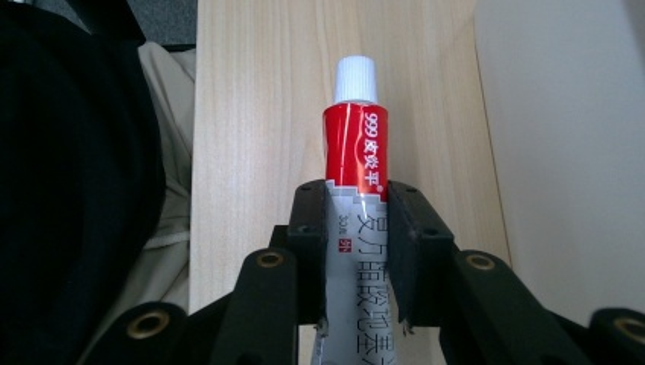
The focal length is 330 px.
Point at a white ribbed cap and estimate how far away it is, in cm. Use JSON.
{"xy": [355, 72], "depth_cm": 12.1}
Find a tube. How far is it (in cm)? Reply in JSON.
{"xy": [355, 341], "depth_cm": 8.7}
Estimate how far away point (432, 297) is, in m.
0.077
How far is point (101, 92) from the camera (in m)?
0.259
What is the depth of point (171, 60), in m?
0.300
